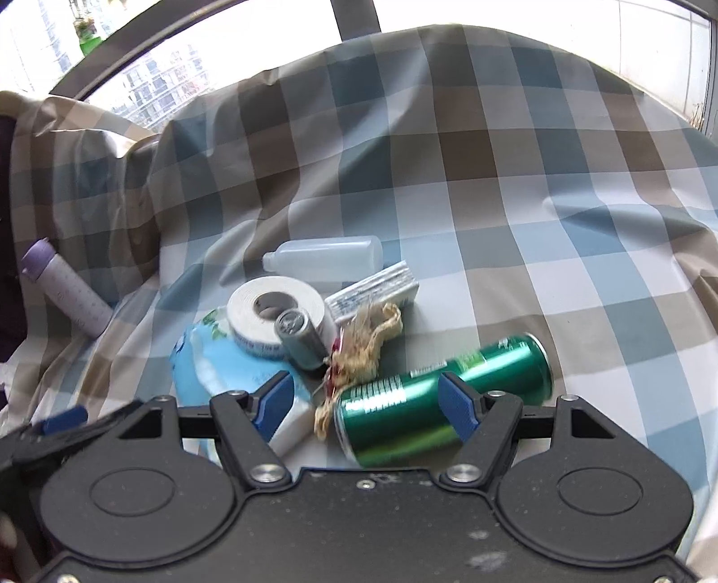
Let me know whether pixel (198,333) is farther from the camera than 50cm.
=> Nope
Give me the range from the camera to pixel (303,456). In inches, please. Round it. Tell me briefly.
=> Pixel (303,456) lies at roughly 9in from the camera.
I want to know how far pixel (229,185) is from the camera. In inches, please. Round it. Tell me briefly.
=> The depth of pixel (229,185) is 16in.
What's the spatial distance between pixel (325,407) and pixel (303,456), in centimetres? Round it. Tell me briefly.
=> Pixel (303,456) lies at a distance from pixel (325,407) of about 5cm.
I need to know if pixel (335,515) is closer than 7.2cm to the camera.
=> Yep
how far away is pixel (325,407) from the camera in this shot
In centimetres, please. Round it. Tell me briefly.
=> From the viewpoint of this photo, pixel (325,407) is 23cm away.
